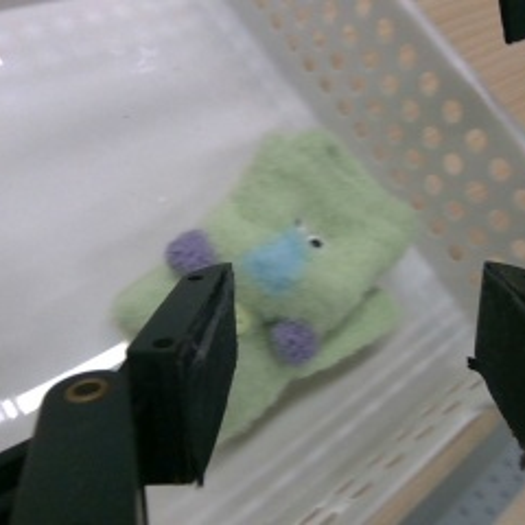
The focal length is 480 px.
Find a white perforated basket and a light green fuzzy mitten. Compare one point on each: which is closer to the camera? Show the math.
White perforated basket: at (64, 123), depth ~ 21.1 cm
Light green fuzzy mitten: at (309, 228), depth ~ 18.0 cm
Comparison: 18.0 < 21.1
Closer: light green fuzzy mitten
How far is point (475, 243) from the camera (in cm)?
20.7
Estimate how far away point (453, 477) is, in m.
0.202
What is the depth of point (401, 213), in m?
0.187
